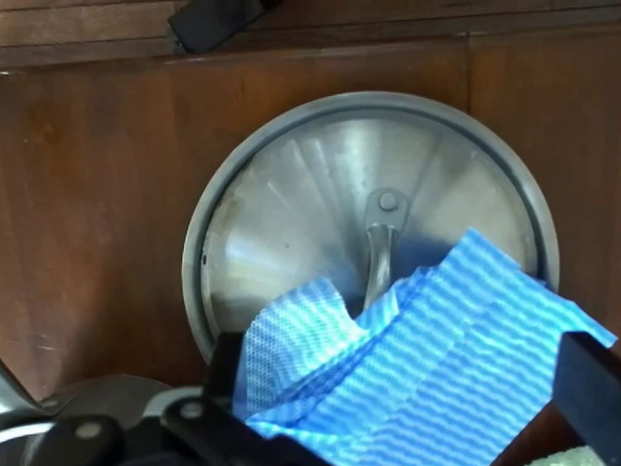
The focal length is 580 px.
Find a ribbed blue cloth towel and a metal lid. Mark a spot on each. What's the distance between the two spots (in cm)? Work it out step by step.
Ribbed blue cloth towel: pixel (407, 387), depth ~ 23.9 cm
Metal lid: pixel (372, 159), depth ~ 28.3 cm
Gap across the image ~ 10.5 cm
Depth gap = 28.3 - 23.9 = 4.4 cm
Distance = sqrt(gap across the image**2 + depth gap**2) = sqrt(10.5**2 + 4.4**2) = 11.4 cm
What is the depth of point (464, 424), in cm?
29.2
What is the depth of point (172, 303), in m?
0.320
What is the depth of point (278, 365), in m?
0.240
